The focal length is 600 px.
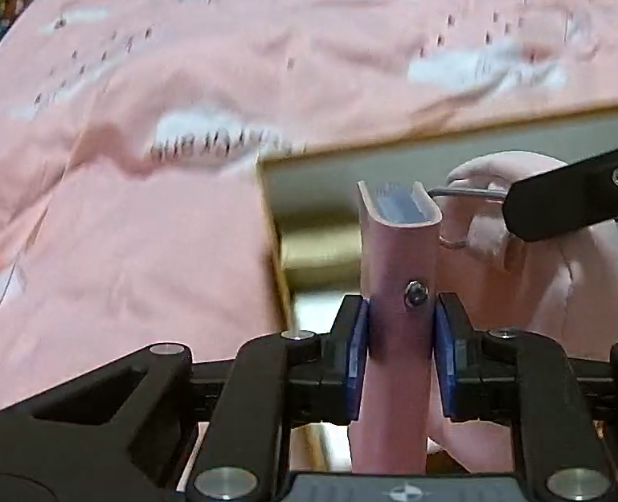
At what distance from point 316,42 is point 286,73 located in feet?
0.204

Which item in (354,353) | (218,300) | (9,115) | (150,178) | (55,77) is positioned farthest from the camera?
(55,77)

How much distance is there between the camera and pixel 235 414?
83 mm

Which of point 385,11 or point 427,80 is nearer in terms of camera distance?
point 427,80

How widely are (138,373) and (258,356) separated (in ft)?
0.070

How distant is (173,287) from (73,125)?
0.306 meters

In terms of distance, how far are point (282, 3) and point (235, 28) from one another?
0.912 feet

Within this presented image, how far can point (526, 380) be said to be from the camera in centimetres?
9.1

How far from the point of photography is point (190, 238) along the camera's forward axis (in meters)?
0.456

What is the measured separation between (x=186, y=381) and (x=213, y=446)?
27 mm

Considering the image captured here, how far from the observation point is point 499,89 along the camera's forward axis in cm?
70.6

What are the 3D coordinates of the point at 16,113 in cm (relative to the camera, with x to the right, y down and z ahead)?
(-35.8, -15.0, 65.0)

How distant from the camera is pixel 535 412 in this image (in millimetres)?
79

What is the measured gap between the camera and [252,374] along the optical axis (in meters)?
0.098

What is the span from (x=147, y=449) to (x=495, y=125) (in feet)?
1.242

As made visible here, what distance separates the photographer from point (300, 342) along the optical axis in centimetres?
11.4

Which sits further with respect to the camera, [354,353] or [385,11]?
[385,11]

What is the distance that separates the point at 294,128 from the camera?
2.108ft

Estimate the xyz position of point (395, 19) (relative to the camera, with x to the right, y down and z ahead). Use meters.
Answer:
(0.122, -0.337, 0.826)

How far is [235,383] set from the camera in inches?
3.69

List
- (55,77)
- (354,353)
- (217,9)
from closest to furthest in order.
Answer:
(354,353) → (55,77) → (217,9)

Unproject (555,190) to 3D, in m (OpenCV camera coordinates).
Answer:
(0.061, -0.014, 0.141)

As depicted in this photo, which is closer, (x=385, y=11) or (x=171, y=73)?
(x=171, y=73)
